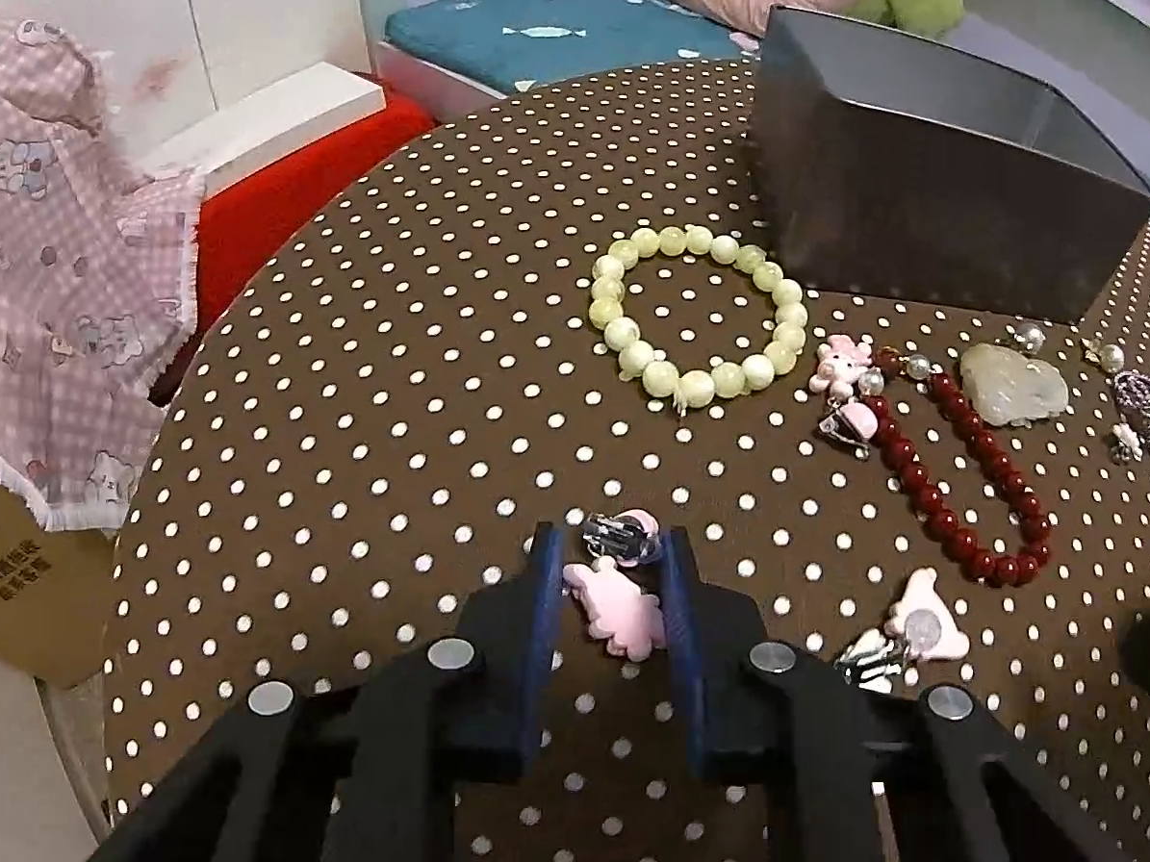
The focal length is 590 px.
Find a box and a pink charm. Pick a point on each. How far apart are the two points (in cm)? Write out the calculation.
Box: pixel (916, 169), depth ≈ 14.4 cm
Pink charm: pixel (622, 617), depth ≈ 11.8 cm
Difference across the image ≈ 14.0 cm
Depth difference = 14.4 - 11.8 = 2.6 cm
Total distance = √(difference across the image² + depth difference²) = √(14.0² + 2.6²) = 14.2 cm
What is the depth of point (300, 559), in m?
0.124
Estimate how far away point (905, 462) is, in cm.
14.3
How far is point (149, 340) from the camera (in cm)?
70.2
